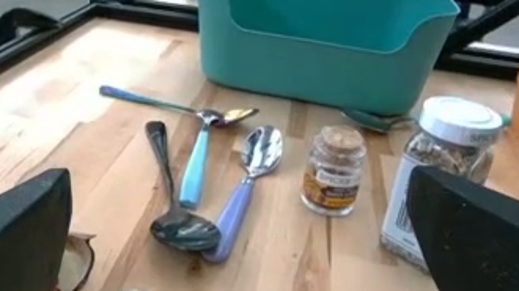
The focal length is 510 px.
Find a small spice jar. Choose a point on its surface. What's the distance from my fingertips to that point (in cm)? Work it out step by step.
Where the fingertips would meet: at (242, 189), depth: about 11.0 cm
Small spice jar: at (332, 178), depth: about 35.8 cm
Forward = object depth - fingertip depth = 35.8 - 11.0 = 24.8 cm
Right of the fingertips: about 8.7 cm
Down from the fingertips: about 3.6 cm
Total distance = sqrt(forward^2 + right^2 + down^2) = sqrt(24.8^2 + 8.7^2 + 3.6^2) = 26.5 cm
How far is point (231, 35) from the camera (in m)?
0.51
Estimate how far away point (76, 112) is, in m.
0.49
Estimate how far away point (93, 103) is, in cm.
51.6
